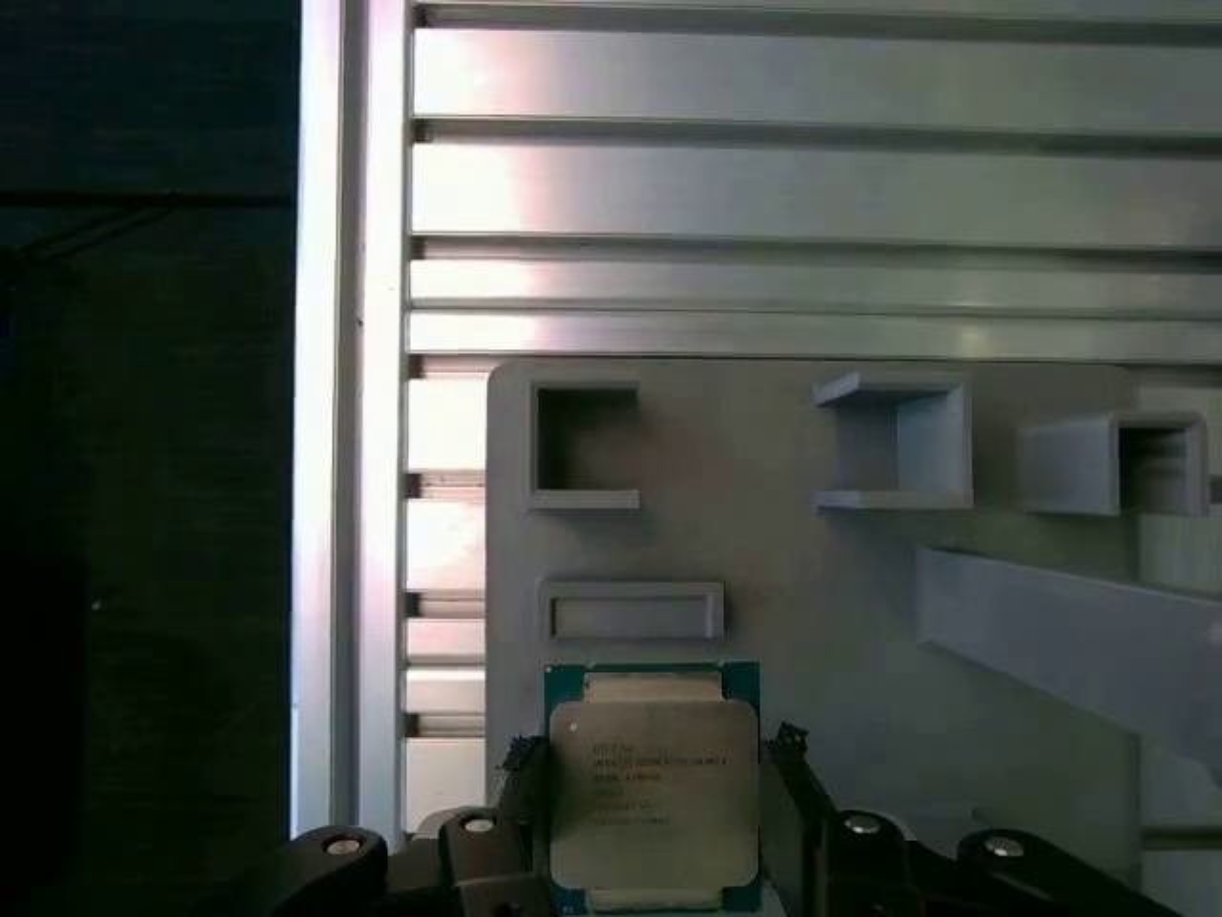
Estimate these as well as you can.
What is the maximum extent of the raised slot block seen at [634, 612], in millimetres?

53 mm

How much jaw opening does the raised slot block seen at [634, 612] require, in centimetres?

1.8 cm

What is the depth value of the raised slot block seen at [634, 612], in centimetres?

23.3 cm

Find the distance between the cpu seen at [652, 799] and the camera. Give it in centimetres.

15.0 cm

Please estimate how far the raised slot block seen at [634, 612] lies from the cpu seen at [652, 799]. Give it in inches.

3.4 in

